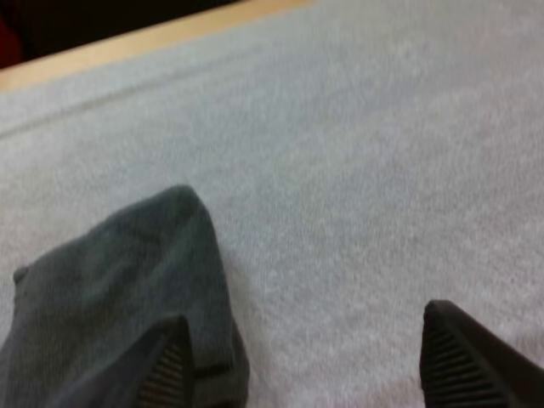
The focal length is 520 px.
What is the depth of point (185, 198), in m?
0.349
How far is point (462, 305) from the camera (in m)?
0.322
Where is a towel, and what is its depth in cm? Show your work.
Position in the image: (111, 281)
Opposite edges: (14, 298), (228, 296)
Size in pixels = sqrt((228 - 14)^2 + (298 - 296)^2) = 214 px
Actual size: about 13.1 cm
Depth = focal length * actual size / size in pixels = 520 * 13.1 / 214 = 31.8 cm
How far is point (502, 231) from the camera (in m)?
0.358
